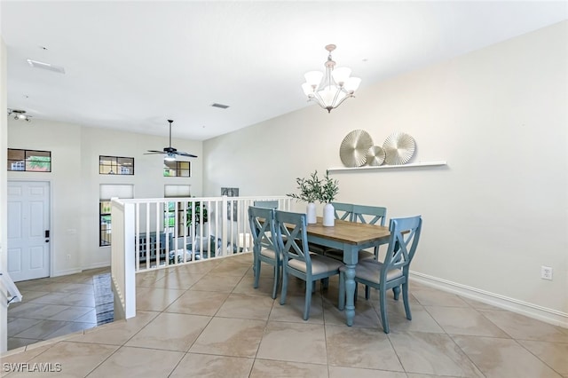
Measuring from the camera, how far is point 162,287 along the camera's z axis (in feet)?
9.93

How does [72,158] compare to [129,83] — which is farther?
[72,158]

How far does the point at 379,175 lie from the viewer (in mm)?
3768

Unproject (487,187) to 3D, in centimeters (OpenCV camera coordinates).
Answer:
(220, -1, 280)

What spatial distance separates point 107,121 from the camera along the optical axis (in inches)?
244

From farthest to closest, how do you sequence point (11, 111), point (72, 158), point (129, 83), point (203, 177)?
point (203, 177) > point (72, 158) > point (11, 111) > point (129, 83)

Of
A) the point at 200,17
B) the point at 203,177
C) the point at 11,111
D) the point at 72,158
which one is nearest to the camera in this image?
the point at 200,17

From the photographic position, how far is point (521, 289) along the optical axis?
8.50 feet

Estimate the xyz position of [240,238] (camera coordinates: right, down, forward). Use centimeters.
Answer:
(-95, 108, 570)

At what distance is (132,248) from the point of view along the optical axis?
242 cm

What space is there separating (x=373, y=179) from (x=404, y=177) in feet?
1.52

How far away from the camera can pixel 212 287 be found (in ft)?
10.0

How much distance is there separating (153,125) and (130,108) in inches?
58.1

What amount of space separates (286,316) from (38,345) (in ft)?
6.35

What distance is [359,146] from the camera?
395cm

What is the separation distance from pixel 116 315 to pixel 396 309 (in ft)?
10.1

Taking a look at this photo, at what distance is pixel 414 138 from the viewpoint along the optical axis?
3.38 metres

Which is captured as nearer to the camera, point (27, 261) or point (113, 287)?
point (113, 287)

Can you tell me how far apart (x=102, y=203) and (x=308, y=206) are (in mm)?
6727

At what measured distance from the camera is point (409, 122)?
3.42 meters

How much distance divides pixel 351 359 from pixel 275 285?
3.69 ft

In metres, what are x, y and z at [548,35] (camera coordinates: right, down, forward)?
(2.50, -1.45, 2.45)

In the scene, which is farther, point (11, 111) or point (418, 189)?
point (11, 111)
